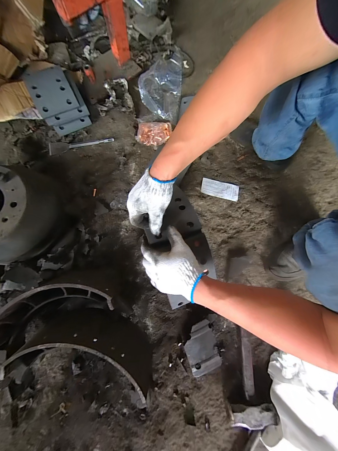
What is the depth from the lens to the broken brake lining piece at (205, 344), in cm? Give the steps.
Opposite edges: (195, 324), (210, 372)
True size parallel to the image plane ≈ 14.6 cm
Apparent size = √((210 − 195)² + (372 − 324)²) = 50 px
Focal length ≈ 160 px
Depth = focal length × true size / apparent size = 160 × 14.6 / 50 = 46.7 cm
